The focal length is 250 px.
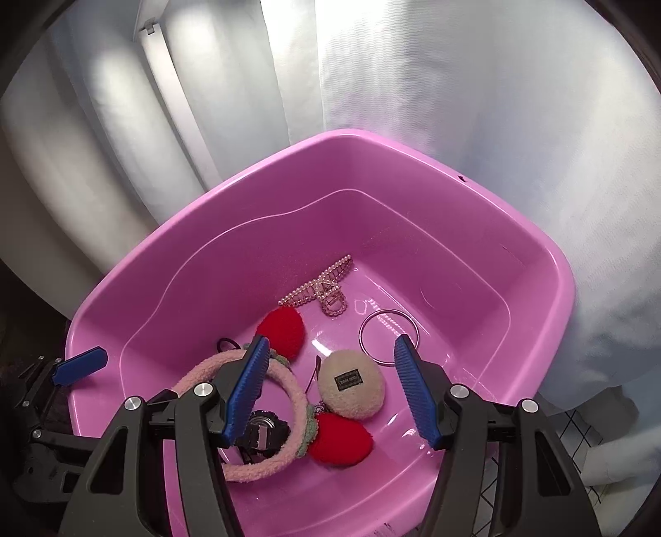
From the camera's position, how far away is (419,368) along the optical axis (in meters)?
0.092

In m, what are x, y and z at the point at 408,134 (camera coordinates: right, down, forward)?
(0.062, -0.121, 0.177)

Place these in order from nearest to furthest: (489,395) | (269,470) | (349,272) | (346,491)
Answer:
(489,395), (269,470), (346,491), (349,272)

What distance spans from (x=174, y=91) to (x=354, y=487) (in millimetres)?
531

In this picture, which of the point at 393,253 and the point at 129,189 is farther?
the point at 129,189

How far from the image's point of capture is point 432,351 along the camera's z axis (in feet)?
0.907

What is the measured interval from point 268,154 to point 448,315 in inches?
14.74

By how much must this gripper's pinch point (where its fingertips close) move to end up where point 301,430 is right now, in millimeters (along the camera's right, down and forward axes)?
(-31, 106, 85)

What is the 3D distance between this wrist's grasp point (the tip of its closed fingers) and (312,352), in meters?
0.176

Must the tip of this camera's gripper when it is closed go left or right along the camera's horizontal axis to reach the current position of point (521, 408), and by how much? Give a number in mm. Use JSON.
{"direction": "right", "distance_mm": 65}

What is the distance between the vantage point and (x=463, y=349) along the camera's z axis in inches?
9.65

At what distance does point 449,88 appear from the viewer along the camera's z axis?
0.128m

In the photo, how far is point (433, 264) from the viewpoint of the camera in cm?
23.1

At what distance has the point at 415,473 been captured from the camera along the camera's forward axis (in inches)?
3.58

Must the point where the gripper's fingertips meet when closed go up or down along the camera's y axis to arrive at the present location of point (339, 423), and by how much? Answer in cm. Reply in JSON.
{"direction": "down", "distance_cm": 10.1}

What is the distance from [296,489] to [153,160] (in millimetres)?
454

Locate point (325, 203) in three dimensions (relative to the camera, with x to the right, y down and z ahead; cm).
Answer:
(-0.7, -8.5, 26.5)

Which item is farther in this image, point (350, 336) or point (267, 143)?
point (267, 143)

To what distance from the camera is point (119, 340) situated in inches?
7.37

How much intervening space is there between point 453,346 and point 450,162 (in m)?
0.199

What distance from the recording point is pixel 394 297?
318mm

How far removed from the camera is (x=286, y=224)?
255 millimetres

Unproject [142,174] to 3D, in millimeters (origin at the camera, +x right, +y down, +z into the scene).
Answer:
(-264, -149, 256)

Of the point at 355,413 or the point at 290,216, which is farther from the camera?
the point at 290,216

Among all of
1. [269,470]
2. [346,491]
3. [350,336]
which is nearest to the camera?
[269,470]

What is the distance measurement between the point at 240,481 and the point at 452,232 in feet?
0.964

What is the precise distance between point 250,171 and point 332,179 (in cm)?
8.7
